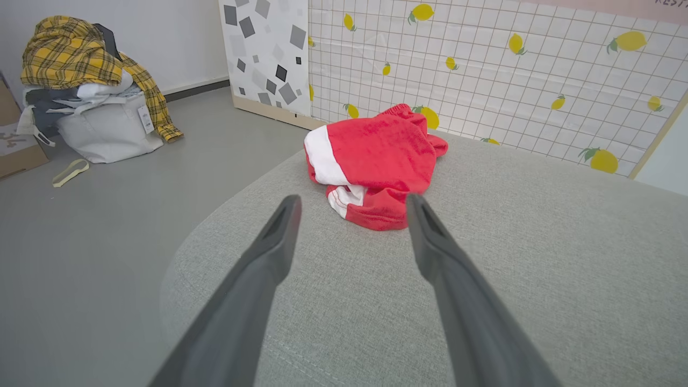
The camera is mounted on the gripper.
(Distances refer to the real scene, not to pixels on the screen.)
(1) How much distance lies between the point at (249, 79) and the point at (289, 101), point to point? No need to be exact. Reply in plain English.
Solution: Best guess: 0.3 metres.
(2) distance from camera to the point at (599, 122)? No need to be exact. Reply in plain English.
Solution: That's 0.8 metres.
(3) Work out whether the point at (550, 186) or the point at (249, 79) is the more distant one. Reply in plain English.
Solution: My answer is the point at (249, 79).
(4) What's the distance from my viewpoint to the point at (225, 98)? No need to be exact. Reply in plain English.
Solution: Estimated at 1.7 metres.
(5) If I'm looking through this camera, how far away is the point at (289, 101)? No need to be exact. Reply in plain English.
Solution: Somewhere near 1.3 metres.
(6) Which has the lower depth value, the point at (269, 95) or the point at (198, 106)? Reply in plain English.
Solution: The point at (269, 95) sits closer.
